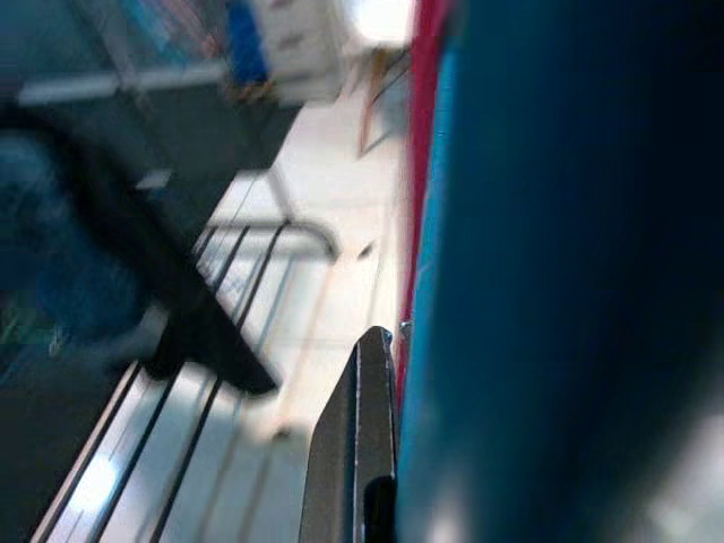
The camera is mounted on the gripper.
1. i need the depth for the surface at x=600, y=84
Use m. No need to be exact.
0.06
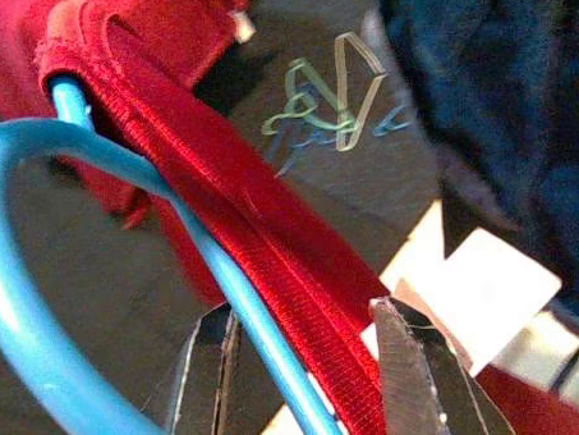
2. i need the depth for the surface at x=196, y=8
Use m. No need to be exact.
1.19
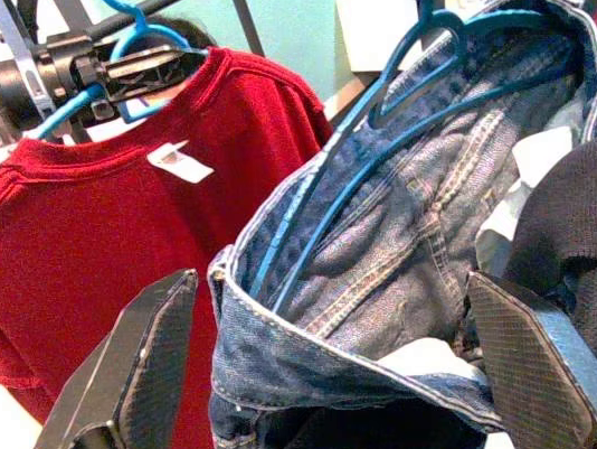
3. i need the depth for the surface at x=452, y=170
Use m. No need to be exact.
0.22
